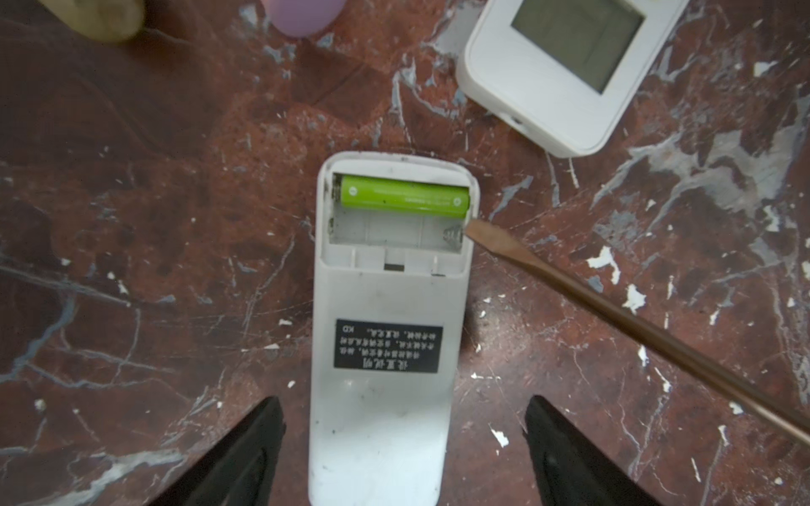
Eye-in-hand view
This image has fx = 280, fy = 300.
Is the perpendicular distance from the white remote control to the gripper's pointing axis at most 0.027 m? Yep.
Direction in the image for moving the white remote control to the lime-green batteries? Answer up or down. Up.
